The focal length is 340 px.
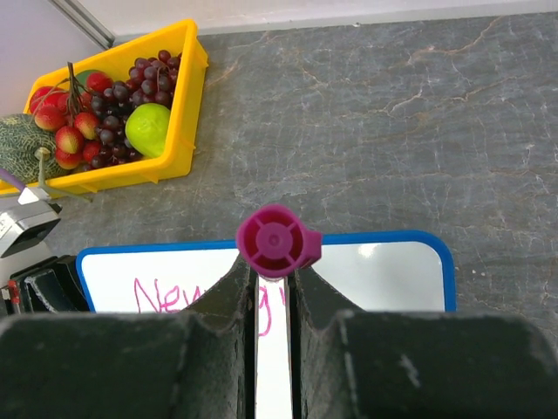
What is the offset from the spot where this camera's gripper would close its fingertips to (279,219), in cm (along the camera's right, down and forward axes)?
(0.3, -1.6, -6.6)

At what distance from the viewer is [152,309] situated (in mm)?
283

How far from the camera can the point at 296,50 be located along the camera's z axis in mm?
481

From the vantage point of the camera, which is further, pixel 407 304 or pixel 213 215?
pixel 213 215

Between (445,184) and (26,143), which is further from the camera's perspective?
(26,143)

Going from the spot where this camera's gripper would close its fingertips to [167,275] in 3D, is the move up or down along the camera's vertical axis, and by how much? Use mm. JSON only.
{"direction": "down", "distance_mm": 33}

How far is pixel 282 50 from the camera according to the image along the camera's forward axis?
49.3 centimetres

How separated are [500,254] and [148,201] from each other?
1.429 feet

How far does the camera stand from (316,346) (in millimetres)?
45

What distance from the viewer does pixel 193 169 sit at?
0.481 m

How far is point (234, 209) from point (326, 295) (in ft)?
1.135

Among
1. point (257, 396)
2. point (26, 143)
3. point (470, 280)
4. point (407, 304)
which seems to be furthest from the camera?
point (26, 143)

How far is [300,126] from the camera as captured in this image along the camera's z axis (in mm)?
433

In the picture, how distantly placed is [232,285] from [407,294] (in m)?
0.141

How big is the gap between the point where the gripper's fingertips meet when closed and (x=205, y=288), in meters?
0.128

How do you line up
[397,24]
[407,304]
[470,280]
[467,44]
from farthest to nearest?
[397,24], [467,44], [470,280], [407,304]

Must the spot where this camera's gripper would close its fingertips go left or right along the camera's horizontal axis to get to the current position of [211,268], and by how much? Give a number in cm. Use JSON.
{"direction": "left", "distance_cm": 4.6}

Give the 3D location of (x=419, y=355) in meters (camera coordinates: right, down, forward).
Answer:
(0.014, 0.014, 0.032)

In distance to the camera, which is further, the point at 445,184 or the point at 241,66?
the point at 241,66

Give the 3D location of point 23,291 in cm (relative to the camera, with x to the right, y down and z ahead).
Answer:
(-21.2, 6.8, 28.1)

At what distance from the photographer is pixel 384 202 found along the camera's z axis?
35.6 cm

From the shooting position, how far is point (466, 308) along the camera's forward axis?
0.294 metres

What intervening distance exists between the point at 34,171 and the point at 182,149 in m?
0.254

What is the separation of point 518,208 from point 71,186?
22.44 inches

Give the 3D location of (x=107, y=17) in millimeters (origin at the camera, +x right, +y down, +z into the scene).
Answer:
(-349, -394, 692)

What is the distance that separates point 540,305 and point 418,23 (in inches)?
13.48

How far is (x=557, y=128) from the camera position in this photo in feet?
1.032
